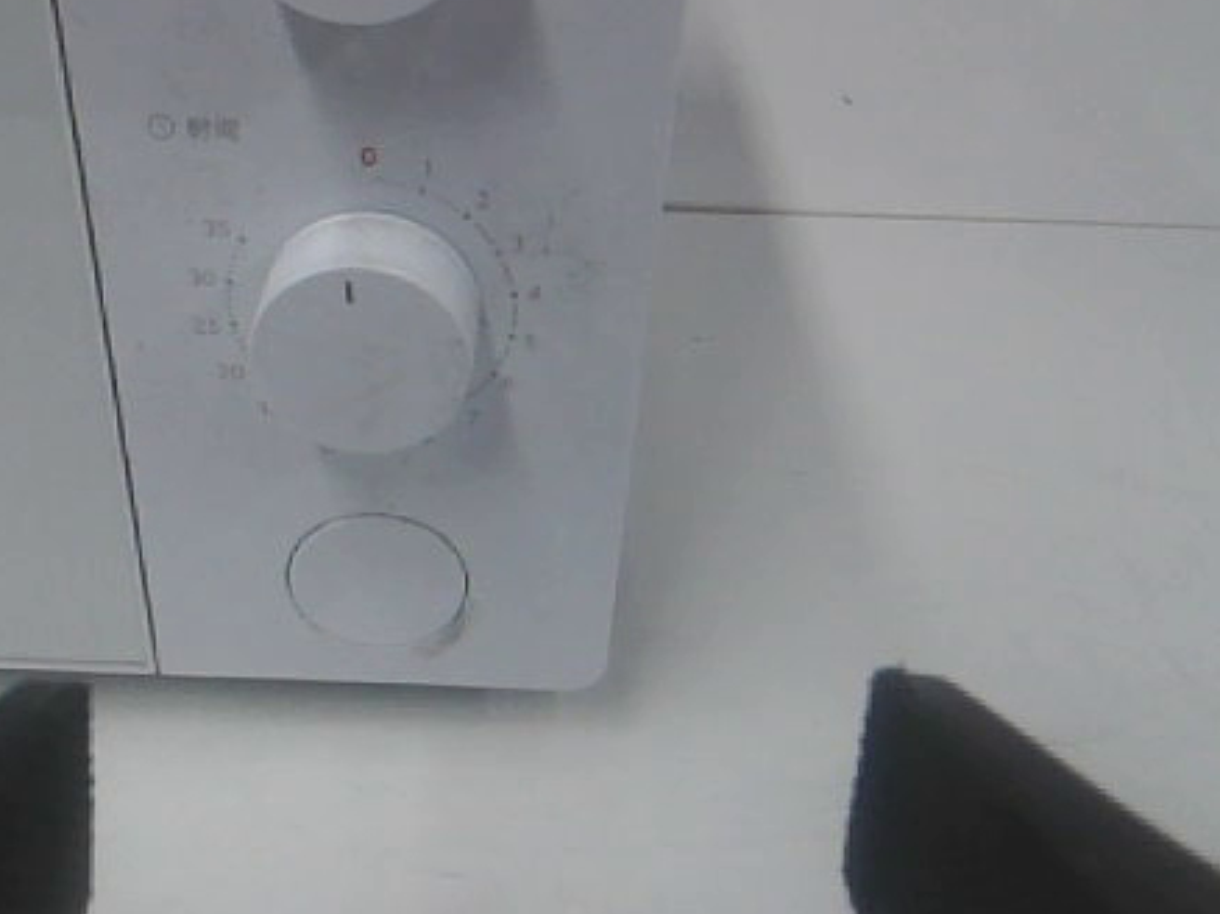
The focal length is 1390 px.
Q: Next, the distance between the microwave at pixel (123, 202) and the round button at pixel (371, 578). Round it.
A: 3 inches or so.
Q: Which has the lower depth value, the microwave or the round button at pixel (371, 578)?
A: The microwave is the nearer one.
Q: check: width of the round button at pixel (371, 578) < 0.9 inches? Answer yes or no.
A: No.
